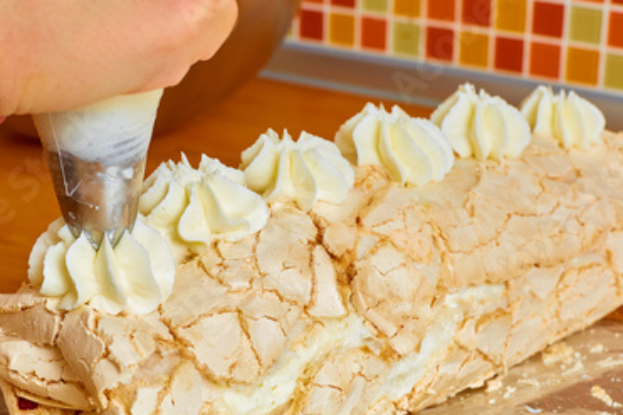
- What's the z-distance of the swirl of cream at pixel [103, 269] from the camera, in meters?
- 0.637 meters
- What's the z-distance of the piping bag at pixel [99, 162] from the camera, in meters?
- 0.606 meters
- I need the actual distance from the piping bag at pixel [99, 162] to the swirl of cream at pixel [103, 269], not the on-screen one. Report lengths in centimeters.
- 4.9 centimeters
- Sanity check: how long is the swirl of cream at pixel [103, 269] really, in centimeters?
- 5.4 centimeters
